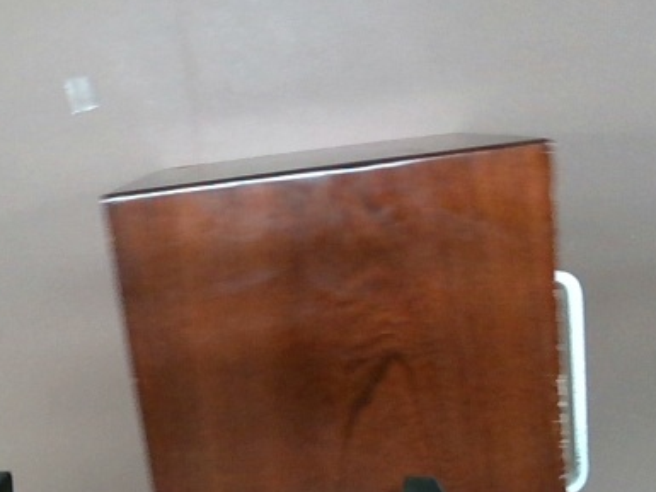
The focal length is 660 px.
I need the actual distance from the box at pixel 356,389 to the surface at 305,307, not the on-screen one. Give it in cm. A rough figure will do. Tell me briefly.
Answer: Straight line: 6cm.
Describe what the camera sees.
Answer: A glossy reddish-brown, box-shaped piece that looks like wood fills much of the view, with a white handle on its right side. Behind it is a plain greyish surface with a small pale patch at the upper left. Small dark shapes show at the bottom edge of the picture.
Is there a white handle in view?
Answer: Yes, on the right side.
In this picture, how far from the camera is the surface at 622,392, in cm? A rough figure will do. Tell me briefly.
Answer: That's 65cm.
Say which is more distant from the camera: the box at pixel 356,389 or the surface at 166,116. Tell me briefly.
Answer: The more distant is the surface at 166,116.
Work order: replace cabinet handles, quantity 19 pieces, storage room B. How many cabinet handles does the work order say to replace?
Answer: The work order says to replace 19 pieces.
